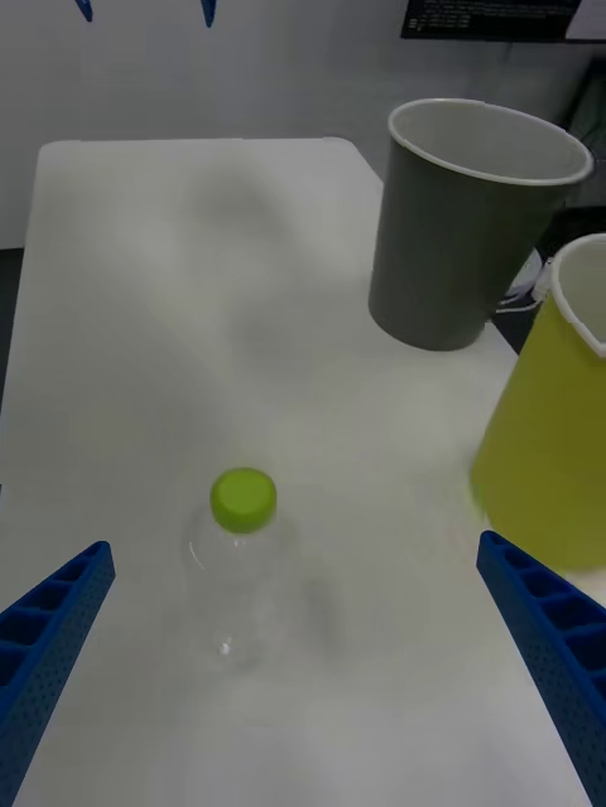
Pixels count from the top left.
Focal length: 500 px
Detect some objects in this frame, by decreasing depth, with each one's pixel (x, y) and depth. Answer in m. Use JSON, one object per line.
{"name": "black monitor", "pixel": [508, 20], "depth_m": 1.428}
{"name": "gray bucket", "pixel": [471, 188], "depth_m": 0.447}
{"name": "yellow bucket", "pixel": [538, 473], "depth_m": 0.383}
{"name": "clear plastic bottle", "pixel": [237, 560], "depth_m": 0.241}

